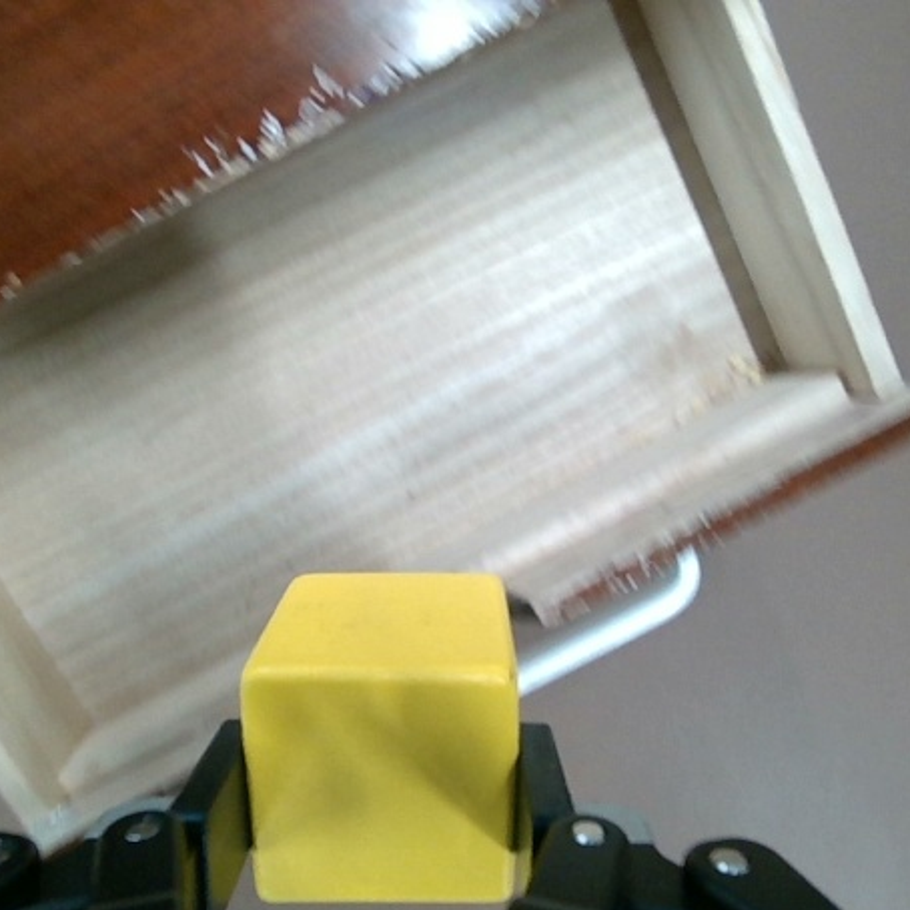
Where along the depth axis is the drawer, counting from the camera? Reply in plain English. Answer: From where the picture was taken, the drawer is about 11.3 inches away.
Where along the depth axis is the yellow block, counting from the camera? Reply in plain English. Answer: From where the picture was taken, the yellow block is about 5.4 inches away.
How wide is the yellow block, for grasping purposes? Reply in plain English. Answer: Side to side, the width of the yellow block is about 1.9 inches.
